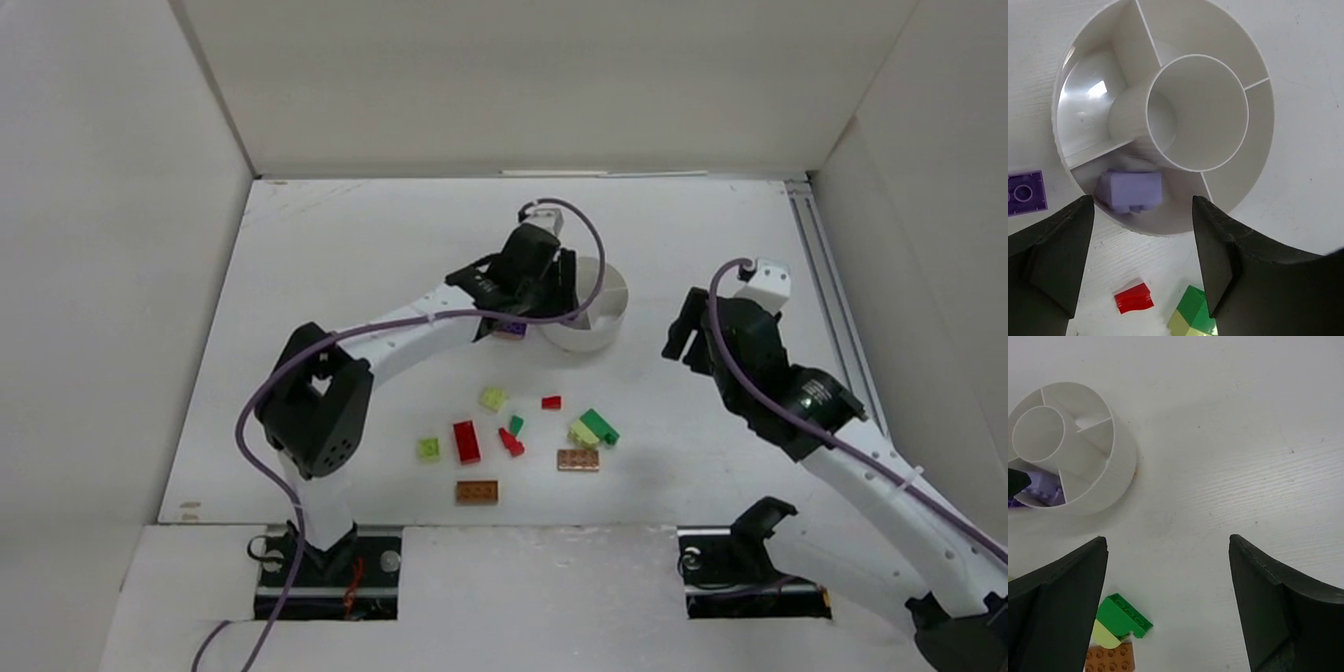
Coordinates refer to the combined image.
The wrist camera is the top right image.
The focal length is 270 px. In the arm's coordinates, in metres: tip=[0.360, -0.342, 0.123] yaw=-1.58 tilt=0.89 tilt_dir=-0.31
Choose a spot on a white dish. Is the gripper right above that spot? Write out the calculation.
White dish: pixel (1083, 105)
Spot straight below the gripper: (1128, 195)
Offset right in the picture ≈ -0.018 m
Offset up in the picture ≈ 0.069 m
Picture right, in the arm's axes = (cos(yaw), sin(yaw)) = (cos(-1.58), sin(-1.58)) = (-0.009, -1.000)
Picture up, in the arm's axes = (-sin(yaw), cos(yaw)) = (1.000, -0.009)
Move = offset right · picture right + offset up · picture up = -0.018 · (-0.009, -1.000) + 0.069 · (1.000, -0.009) = (0.069, 0.017) m
Goal = tip + move = (0.360, -0.342) + (0.069, 0.017) = (0.429, -0.325) m
Distance to move = √(0.069² + 0.017²) = 0.071 m
Lined up (within 0.02 m)? 0.071 ≥ 0.02, so no
